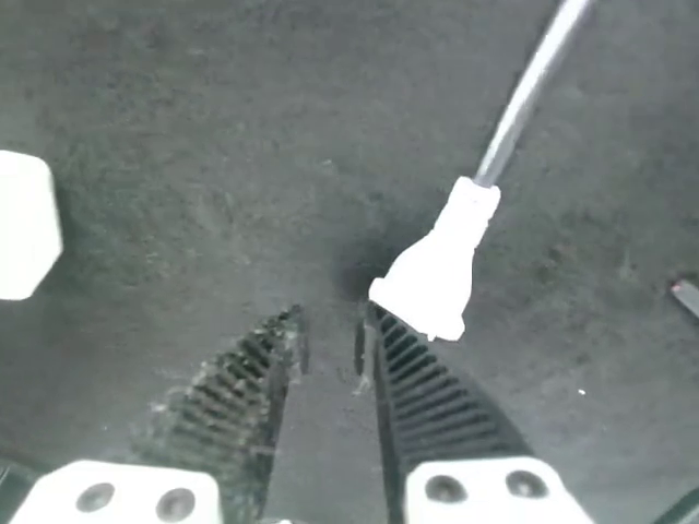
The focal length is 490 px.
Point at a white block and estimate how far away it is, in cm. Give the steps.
Position in the image: (22, 224)
Edge pixels: (31, 156), (31, 295)
Apparent size = 295 − 156 = 139 px
Actual size ≈ 3.2 cm
Depth = focal length × actual size ÷ apparent size = 490 × 3.2 ÷ 139 = 11.3 cm
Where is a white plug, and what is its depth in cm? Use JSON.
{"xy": [442, 268], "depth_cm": 11.9}
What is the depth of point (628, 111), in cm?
9.8
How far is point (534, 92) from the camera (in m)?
0.097
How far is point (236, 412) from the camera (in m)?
0.091
